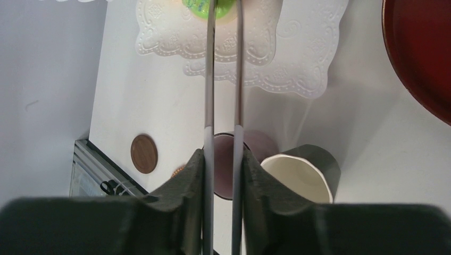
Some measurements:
| fingertip distance (the dark red round tray at [415, 18]) (inches) | 10.4 |
